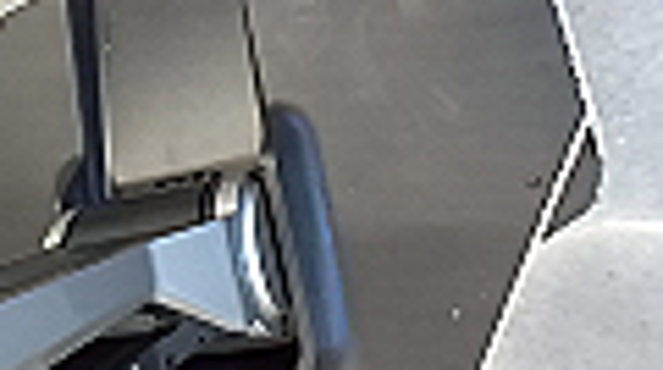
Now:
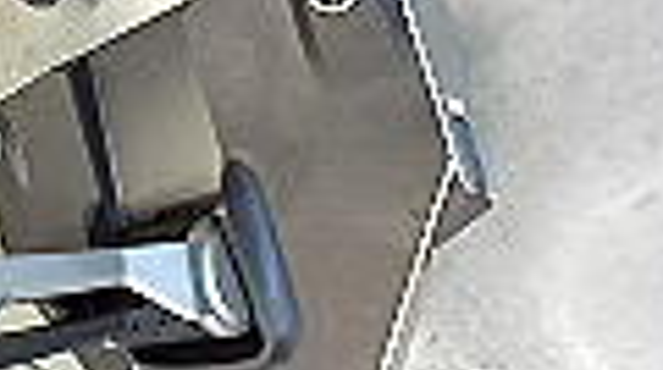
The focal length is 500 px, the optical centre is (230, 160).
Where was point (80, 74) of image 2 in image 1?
[82, 6]
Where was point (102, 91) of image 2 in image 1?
[107, 29]
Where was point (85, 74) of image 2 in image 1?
[89, 8]
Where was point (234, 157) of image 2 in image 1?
[283, 100]
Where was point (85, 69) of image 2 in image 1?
[90, 2]
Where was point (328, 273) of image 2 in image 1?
[400, 262]
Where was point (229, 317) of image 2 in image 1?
[266, 305]
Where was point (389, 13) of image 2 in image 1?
out of view
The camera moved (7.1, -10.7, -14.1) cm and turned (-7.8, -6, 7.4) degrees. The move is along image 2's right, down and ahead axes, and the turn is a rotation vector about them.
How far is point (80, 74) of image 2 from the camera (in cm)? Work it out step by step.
In image 1: (82, 6)
Lens distortion: small
With the camera's turn undone = (82, 6) rotated by (7.8, 6, -7.4) degrees = (108, -49)
Disparity in y = -49 - 74 = -123 px
Pixels from centre = -49 - 160 = -209 px
Depth = (focal length * move down - pixels from centre * move ahead) / disparity = (500 * (-10.7) - (-209) * (-14.1)) / (-123) = (-5350 - 2946.9) / (-123) = -8296.9 / (-123) = 67.5 cm
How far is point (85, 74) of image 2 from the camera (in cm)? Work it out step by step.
In image 1: (89, 8)
Lens distortion: small
With the camera's turn undone = (89, 8) rotated by (7.8, 6, -7.4) degrees = (115, -48)
Disparity in y = -48 - 74 = -122 px
Pixels from centre = -48 - 160 = -208 px
Depth = (focal length * move down - pixels from centre * move ahead) / disparity = (500 * (-10.7) - (-208) * (-14.1)) / (-122) = (-5350 - 2932.8) / (-122) = -8282.8 / (-122) = 67.9 cm
